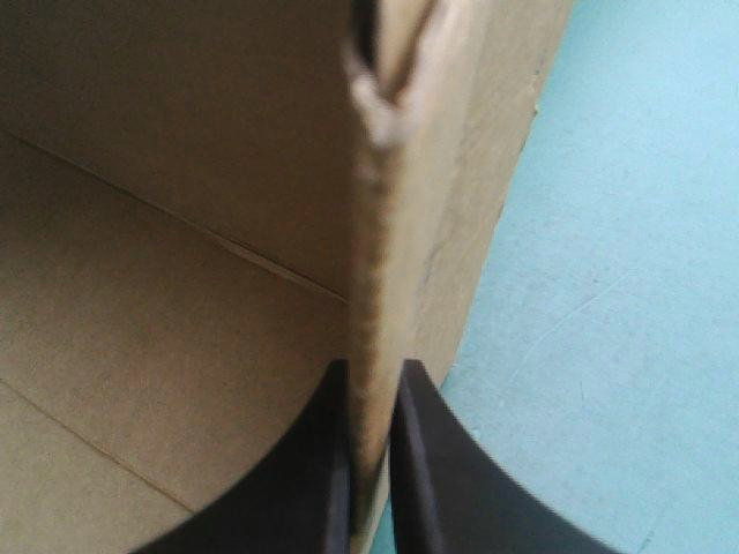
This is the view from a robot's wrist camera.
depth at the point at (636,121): 12.7 inches
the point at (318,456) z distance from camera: 3.2 inches
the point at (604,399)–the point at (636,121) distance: 6.6 inches
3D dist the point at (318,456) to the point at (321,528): 0.7 inches
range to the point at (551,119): 12.7 inches
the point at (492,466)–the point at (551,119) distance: 10.9 inches
